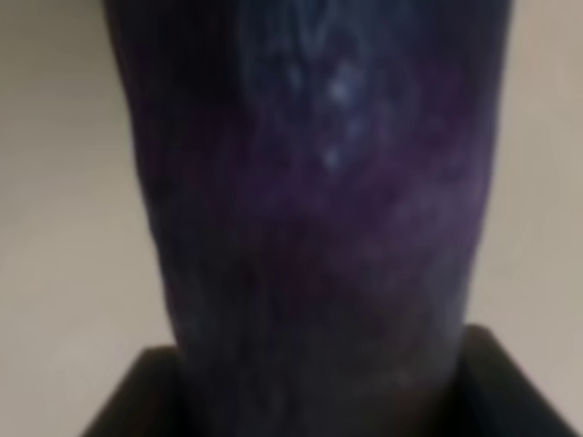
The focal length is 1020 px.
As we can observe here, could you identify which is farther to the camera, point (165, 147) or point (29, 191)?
point (29, 191)

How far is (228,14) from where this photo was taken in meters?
0.072

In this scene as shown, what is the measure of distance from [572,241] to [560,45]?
2.71 inches

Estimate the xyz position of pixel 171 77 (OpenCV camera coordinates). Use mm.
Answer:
(-9, -11, 78)

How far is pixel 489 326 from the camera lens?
1.055 feet

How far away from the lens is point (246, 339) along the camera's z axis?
0.298 ft

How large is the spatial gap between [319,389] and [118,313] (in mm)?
179

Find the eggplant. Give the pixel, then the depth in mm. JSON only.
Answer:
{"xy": [313, 118], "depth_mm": 76}

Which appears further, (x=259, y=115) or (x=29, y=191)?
(x=29, y=191)

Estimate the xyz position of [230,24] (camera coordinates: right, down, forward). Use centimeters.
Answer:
(-0.4, -1.4, 7.2)

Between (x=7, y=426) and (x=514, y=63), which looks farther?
(x=514, y=63)

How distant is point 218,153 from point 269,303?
0.015m

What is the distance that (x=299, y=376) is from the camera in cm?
9.2

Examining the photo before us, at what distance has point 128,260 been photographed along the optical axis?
0.269 meters

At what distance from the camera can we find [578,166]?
346 mm

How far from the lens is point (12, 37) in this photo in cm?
26.2

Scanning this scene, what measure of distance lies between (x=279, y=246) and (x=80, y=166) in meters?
0.191

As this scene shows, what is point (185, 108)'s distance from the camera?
0.079 m
